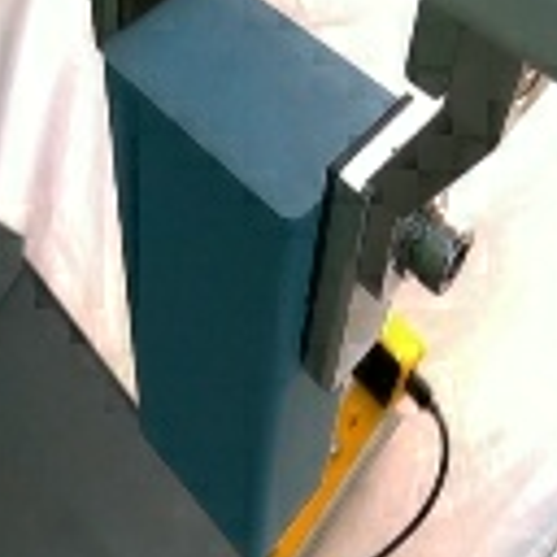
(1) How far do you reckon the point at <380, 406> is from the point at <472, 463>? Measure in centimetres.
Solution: 8.9 centimetres
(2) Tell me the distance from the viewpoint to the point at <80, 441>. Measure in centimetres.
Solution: 52.4 centimetres
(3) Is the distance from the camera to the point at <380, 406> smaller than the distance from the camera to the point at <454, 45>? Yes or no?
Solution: No
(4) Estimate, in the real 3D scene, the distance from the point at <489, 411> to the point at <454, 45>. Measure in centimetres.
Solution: 50.3 centimetres
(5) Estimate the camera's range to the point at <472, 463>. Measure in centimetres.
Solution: 56.1 centimetres
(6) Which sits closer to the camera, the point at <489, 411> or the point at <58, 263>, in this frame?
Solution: The point at <489, 411>
